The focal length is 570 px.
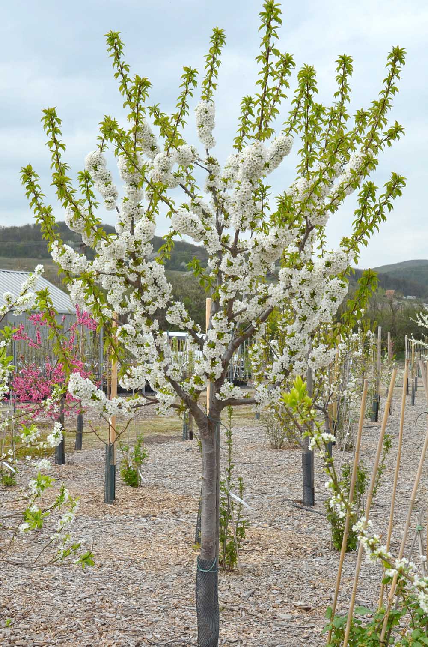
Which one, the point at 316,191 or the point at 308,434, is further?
the point at 316,191

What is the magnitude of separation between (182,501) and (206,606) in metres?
3.40

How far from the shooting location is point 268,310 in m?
3.40

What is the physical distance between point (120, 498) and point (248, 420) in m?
8.65

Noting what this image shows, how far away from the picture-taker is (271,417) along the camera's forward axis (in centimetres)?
978

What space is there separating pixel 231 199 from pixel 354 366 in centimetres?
830

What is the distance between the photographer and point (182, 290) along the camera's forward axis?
108ft

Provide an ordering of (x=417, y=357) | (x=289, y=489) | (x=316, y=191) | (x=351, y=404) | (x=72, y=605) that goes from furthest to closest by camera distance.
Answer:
1. (x=417, y=357)
2. (x=351, y=404)
3. (x=289, y=489)
4. (x=72, y=605)
5. (x=316, y=191)

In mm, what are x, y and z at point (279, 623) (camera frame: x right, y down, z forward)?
(410, 1882, 3584)

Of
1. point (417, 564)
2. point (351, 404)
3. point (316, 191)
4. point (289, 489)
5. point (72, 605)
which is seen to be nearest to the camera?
point (316, 191)

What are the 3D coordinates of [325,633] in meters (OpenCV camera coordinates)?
(0.61, 1.69, 3.11)

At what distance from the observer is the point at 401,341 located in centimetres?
2636

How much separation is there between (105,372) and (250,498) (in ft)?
15.6

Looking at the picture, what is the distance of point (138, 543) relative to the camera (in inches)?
203

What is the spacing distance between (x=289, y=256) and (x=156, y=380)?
1.05m

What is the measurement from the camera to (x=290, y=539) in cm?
524

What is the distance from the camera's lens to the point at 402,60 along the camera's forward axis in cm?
341

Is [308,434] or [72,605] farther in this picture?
[72,605]

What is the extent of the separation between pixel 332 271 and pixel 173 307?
3.11 ft

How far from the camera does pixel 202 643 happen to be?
126 inches

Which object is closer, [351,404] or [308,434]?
[308,434]

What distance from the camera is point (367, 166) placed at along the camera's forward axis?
328cm

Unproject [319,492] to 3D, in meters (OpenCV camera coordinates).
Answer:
(1.31, 2.10, 7.08)
